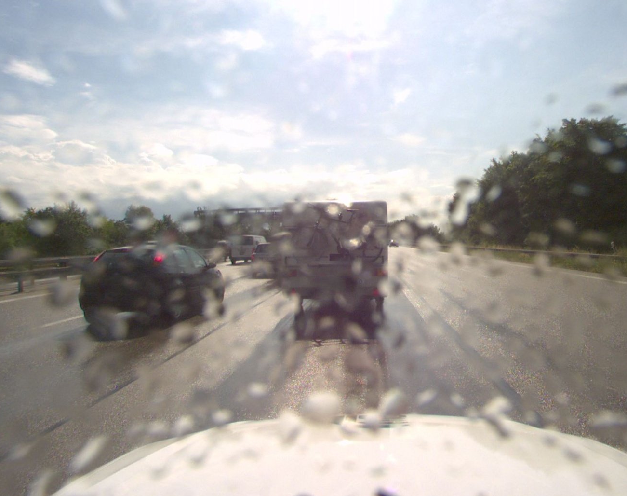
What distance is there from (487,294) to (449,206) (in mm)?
60113

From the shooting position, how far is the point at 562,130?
27.6m

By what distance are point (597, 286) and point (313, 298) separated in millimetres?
9603

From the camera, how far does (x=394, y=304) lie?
933 centimetres

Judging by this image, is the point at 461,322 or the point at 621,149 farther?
the point at 621,149

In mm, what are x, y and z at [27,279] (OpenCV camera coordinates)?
(-8993, 977, 16083)

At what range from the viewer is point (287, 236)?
964cm

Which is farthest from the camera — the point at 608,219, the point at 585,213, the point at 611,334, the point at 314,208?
the point at 585,213

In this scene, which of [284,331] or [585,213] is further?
[585,213]

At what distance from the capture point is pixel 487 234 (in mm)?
52186

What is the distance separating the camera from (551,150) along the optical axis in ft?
104

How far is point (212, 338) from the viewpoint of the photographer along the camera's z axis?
7.47m

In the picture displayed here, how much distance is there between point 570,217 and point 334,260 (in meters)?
27.8

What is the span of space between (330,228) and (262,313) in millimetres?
2411

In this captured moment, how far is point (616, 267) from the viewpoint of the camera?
705 inches

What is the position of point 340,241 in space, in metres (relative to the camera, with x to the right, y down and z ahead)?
(0.57, -0.13, 8.98)

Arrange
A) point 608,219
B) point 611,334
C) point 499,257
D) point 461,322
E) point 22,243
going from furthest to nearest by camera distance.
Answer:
point 22,243 → point 499,257 → point 608,219 → point 461,322 → point 611,334

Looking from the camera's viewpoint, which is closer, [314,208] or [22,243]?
[314,208]

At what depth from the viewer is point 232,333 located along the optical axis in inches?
314

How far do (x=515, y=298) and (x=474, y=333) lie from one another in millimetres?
4926

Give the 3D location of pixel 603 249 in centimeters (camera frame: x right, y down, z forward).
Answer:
(1564, 9, 2353)

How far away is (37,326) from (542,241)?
32971 millimetres

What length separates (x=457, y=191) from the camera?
231 feet
